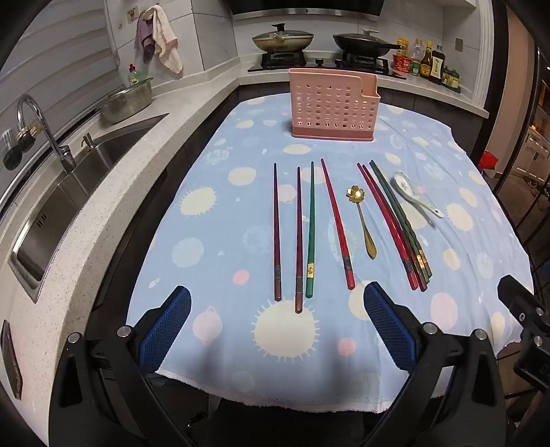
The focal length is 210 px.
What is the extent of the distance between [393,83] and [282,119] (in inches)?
23.91

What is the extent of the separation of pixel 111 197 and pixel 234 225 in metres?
0.214

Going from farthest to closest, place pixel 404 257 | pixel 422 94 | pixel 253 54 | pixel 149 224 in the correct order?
pixel 253 54
pixel 422 94
pixel 149 224
pixel 404 257

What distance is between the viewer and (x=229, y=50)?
0.923 metres

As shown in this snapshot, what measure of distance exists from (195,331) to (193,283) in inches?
2.37

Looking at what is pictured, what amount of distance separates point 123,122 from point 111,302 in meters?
0.691

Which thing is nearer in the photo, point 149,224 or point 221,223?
point 221,223

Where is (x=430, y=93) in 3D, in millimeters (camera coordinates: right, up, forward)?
(700, 587, 625)

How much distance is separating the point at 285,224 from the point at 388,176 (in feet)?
0.685

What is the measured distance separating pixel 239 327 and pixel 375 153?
38.7 centimetres

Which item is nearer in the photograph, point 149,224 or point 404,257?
point 404,257

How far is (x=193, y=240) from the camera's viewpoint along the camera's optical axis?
0.276m

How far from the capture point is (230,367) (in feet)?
0.559

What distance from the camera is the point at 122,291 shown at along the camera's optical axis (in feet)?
0.808

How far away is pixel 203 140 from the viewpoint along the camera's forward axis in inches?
20.78

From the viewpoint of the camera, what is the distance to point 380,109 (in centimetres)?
52.2

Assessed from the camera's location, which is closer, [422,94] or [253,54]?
[422,94]

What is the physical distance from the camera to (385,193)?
30.3cm

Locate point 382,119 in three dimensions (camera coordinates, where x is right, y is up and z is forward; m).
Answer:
(0.302, 0.292, 0.488)

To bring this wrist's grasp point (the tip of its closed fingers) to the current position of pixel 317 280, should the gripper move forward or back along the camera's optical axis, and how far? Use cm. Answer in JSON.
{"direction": "forward", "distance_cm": 9.5}

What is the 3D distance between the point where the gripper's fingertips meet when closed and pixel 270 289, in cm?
10.1

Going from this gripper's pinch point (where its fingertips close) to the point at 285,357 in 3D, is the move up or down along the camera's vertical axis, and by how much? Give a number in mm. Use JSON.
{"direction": "down", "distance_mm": 95}

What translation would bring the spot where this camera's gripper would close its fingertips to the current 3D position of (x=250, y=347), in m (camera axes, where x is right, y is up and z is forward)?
(-0.025, -0.089, 0.053)

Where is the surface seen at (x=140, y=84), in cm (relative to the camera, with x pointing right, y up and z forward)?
(-51.2, 52.3, 54.7)

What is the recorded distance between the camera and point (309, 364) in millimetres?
167

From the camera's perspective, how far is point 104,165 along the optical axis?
56.3cm

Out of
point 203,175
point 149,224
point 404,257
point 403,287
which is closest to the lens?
point 403,287
